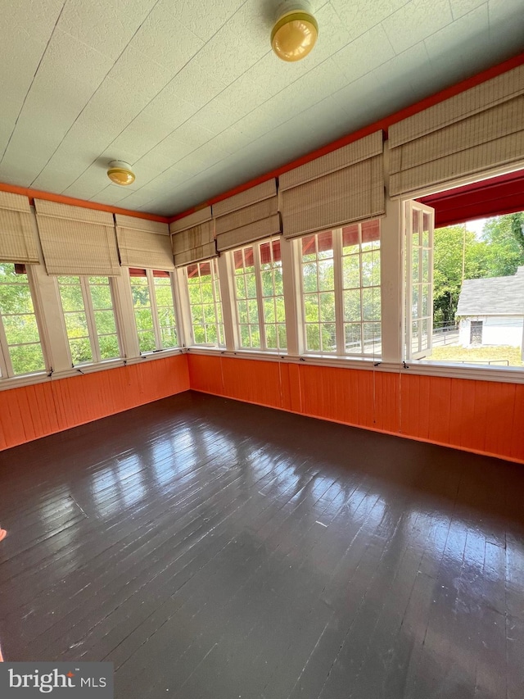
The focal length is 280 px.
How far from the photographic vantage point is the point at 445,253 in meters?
3.96

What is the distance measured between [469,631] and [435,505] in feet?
2.63

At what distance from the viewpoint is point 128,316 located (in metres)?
4.32

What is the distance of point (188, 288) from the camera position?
506 cm

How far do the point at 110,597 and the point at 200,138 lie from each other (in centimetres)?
339

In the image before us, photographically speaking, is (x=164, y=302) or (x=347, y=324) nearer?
(x=347, y=324)

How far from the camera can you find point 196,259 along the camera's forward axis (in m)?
4.40

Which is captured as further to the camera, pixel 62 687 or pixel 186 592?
pixel 186 592

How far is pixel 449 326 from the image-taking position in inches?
138

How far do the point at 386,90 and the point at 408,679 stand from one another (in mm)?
3385

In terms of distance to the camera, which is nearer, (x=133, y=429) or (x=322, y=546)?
(x=322, y=546)

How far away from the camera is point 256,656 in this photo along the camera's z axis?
1153 mm

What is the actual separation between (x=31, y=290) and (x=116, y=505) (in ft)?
9.43

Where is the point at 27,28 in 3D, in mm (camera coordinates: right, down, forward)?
(-1217, -1665, 1455)

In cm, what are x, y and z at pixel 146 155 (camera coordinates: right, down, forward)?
(-113, -191, 276)

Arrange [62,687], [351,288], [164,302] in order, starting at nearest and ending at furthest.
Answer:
1. [62,687]
2. [351,288]
3. [164,302]

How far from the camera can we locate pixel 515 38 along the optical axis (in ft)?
5.78

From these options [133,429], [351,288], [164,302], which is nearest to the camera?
[351,288]

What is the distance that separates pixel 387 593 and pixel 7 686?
5.30ft

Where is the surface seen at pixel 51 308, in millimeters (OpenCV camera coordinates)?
(-2682, -521, 3568)

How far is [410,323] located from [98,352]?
4.04 m

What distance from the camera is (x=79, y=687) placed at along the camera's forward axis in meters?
1.09

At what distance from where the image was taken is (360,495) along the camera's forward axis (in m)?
2.07
